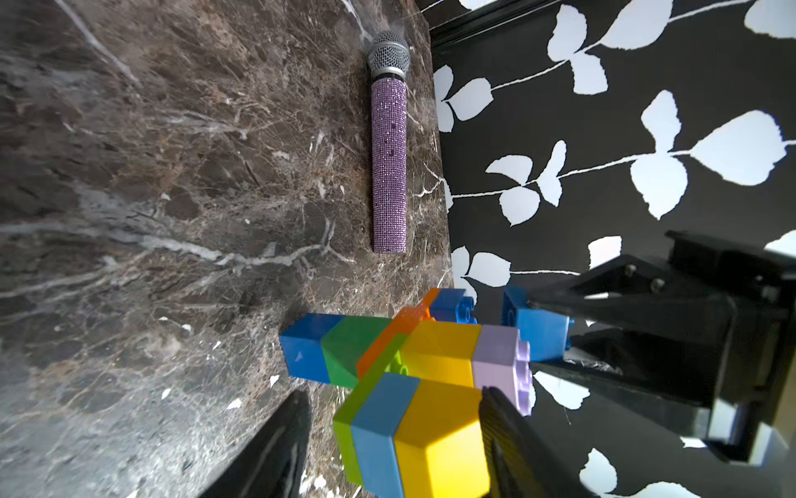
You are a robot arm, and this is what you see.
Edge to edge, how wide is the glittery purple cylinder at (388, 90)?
I'd say 36mm.
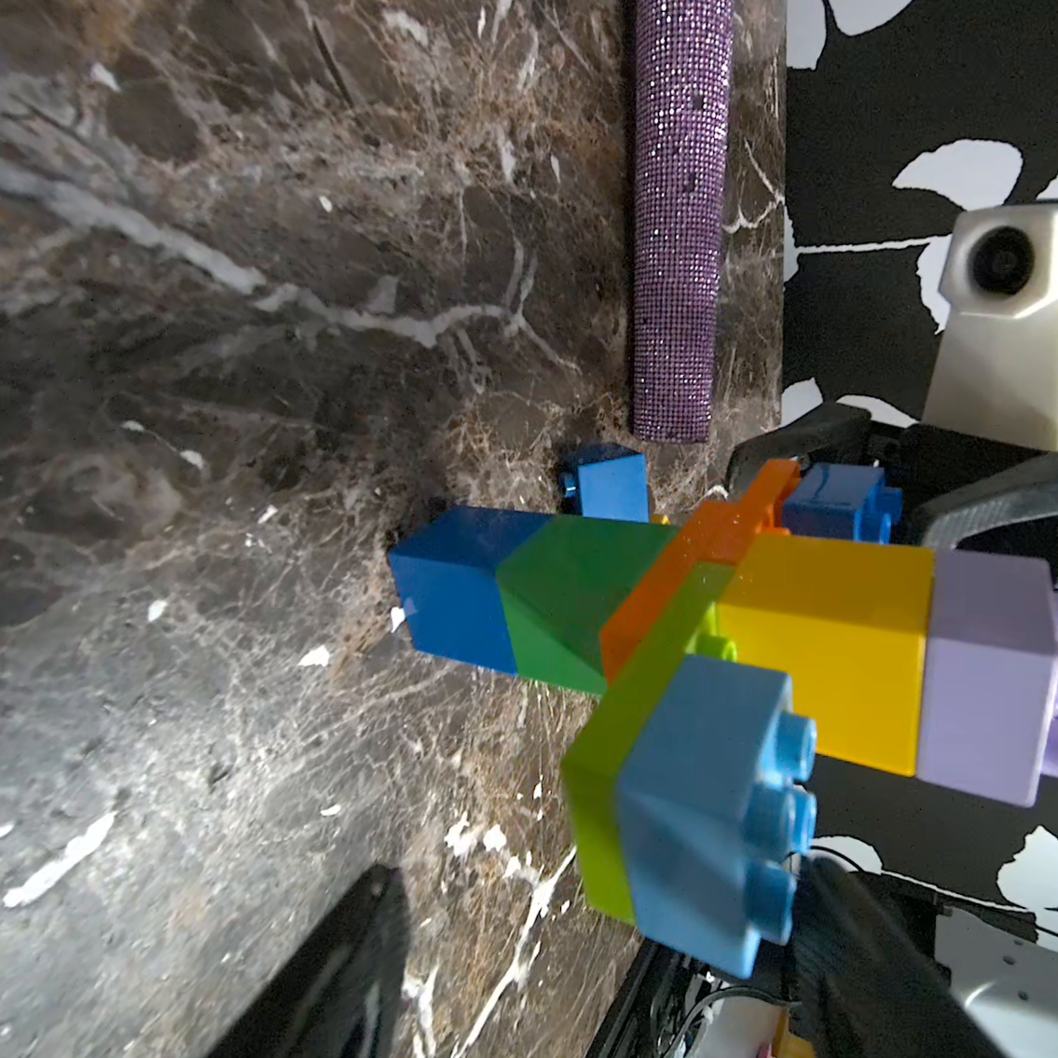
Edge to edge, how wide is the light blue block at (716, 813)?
I'd say 30mm.
